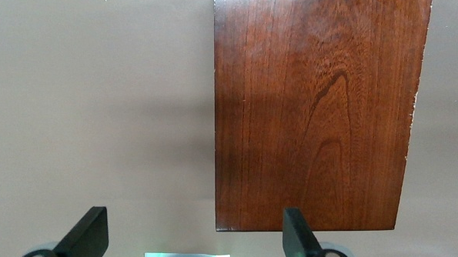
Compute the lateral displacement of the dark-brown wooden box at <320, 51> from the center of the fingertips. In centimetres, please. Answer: I'd say 13.9 cm to the right.
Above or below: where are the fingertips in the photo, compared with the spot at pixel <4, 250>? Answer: In the photo, the fingertips are above the spot at pixel <4, 250>.
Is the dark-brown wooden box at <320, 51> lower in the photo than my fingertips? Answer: No.
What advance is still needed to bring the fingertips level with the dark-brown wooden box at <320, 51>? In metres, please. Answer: It's 0.207 m.
